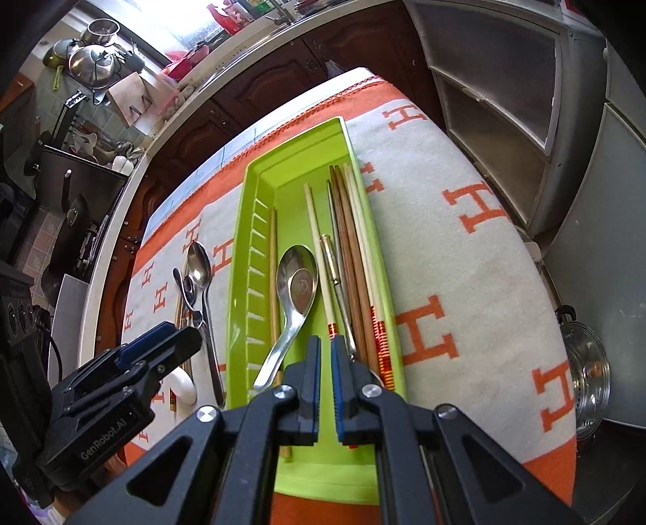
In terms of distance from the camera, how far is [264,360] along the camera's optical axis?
18.1cm

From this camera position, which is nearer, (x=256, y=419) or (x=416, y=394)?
(x=256, y=419)

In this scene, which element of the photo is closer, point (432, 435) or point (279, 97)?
point (432, 435)

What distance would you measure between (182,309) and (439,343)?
0.981 ft

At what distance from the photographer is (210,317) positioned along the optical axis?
0.26 metres

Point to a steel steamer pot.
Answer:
(585, 363)

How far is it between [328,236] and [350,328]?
82mm

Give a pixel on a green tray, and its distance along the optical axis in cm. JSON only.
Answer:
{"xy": [250, 225], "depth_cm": 22.1}

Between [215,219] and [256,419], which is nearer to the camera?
[256,419]

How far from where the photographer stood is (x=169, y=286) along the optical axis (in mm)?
337

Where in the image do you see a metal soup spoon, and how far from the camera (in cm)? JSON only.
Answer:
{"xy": [296, 282], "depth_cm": 20.0}

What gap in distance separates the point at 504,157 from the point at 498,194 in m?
0.19

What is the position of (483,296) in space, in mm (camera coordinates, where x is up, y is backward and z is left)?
(-12, -135, -103)

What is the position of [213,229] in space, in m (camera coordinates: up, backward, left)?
(0.069, -0.317, 0.154)

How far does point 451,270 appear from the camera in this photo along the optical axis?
0.499ft

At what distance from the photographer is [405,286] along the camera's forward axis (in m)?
0.17

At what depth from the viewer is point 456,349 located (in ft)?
0.44

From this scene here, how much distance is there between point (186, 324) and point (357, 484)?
0.26m

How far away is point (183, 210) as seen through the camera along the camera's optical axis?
1.361ft

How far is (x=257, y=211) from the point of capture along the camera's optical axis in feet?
0.77
